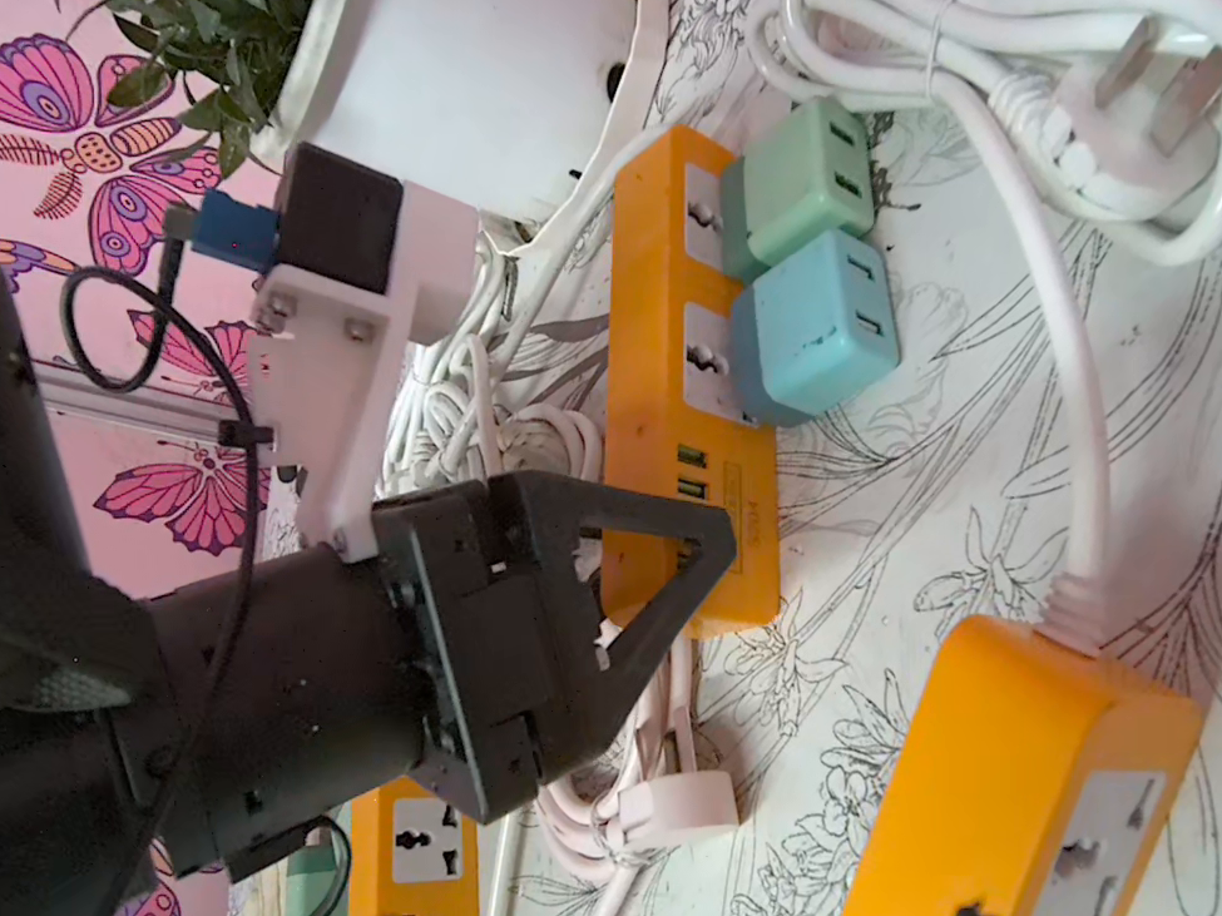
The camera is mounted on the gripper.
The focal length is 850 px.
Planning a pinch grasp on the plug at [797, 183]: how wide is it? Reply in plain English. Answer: The breadth of the plug at [797, 183] is about 4.9 cm.
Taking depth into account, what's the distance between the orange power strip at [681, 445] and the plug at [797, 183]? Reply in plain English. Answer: Straight-line distance, the orange power strip at [681, 445] to the plug at [797, 183]: 8.4 cm.
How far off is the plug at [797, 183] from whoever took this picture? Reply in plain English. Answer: Relative to the camera, the plug at [797, 183] sits at a depth of 26.1 cm.
